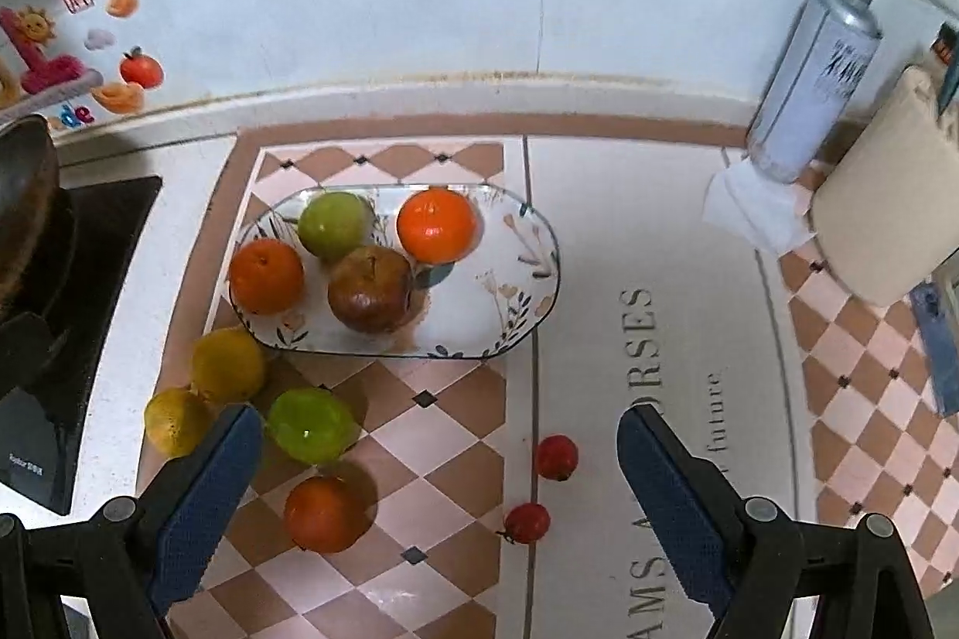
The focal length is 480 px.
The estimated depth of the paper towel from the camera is 39.4 cm.
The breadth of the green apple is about 6.0 cm.
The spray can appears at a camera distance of 30.5 cm.
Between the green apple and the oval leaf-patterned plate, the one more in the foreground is the green apple.
